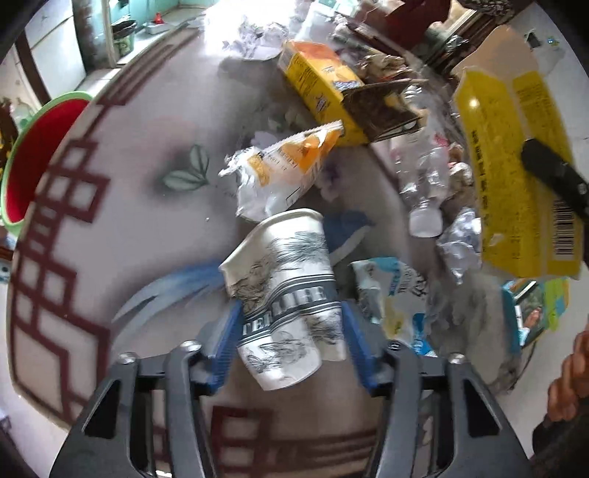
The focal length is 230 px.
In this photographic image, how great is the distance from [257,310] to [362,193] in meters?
0.13

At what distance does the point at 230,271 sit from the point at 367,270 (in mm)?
104

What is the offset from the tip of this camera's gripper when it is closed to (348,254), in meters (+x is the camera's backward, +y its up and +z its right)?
(-0.038, 0.025, 0.044)

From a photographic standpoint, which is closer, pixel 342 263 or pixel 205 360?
pixel 205 360

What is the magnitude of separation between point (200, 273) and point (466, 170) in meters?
0.27

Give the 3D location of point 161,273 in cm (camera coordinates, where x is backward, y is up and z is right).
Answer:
(-12.3, -2.0, -8.0)

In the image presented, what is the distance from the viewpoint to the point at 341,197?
17.9 cm

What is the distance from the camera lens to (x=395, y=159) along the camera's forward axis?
21.7 cm

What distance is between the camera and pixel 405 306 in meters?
0.17

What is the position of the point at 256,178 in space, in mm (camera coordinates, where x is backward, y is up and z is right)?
(-126, 37, -20)

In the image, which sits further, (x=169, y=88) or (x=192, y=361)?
(x=169, y=88)

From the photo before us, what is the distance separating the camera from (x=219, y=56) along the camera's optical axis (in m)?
0.18

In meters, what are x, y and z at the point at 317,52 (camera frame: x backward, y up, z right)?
(-0.174, 0.198, 0.028)

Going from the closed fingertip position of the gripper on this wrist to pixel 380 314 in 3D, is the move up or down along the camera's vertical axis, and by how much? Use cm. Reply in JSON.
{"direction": "down", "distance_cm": 2.2}

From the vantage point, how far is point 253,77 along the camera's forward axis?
7.30 inches

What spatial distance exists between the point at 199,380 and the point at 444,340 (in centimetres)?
23.8

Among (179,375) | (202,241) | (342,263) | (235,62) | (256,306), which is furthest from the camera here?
(235,62)

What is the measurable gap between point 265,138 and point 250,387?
185 millimetres

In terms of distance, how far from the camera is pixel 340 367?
0.477ft

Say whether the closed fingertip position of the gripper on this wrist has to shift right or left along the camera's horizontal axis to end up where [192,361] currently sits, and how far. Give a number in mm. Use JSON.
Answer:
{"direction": "left", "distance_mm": 36}

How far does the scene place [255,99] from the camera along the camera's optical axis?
0.18 m

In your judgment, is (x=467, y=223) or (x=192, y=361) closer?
(x=192, y=361)

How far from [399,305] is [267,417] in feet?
0.44

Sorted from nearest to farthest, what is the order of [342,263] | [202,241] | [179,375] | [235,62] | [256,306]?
[179,375], [256,306], [202,241], [342,263], [235,62]

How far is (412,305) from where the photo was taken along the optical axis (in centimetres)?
17.3

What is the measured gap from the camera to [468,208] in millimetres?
193

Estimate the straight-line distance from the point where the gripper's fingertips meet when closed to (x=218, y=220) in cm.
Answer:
6.9
